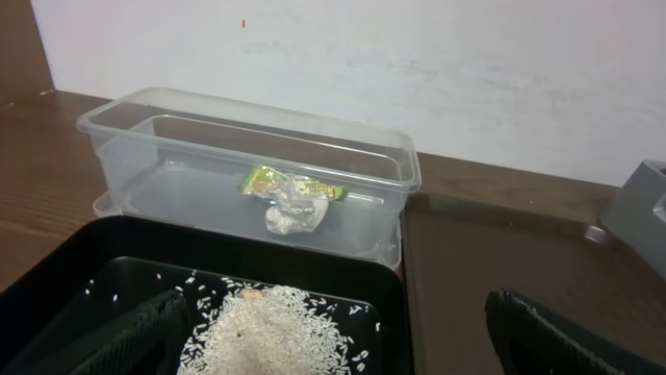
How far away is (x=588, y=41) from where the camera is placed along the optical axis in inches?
19.88

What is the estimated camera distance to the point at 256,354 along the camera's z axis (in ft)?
0.812

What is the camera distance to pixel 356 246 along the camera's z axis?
34.5cm

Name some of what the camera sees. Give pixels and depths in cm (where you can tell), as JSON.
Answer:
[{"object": "clear tub", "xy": [178, 156]}, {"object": "snack wrapper", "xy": [300, 184], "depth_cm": 30.5}, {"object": "crumpled tissue", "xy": [291, 217], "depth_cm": 33.5}, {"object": "black tray", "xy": [62, 272], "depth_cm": 25.9}]

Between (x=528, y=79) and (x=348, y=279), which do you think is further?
(x=528, y=79)

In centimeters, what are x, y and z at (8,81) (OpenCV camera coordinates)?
(-51.6, -16.8, 53.0)

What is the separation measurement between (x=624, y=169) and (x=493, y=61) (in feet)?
1.080

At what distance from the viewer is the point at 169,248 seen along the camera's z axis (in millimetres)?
307

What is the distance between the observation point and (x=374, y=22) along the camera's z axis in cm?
51.5

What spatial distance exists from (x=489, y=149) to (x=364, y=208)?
0.394 m

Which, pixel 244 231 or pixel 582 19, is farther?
pixel 582 19

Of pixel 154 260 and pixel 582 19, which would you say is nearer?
pixel 154 260

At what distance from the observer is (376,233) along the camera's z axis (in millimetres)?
331

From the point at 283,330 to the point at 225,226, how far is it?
132 mm

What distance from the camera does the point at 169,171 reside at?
1.050ft

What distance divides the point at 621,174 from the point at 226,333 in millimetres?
715

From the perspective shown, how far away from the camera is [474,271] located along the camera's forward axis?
35.9cm

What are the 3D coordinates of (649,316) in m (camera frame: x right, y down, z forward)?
(0.321, 0.131, 0.342)
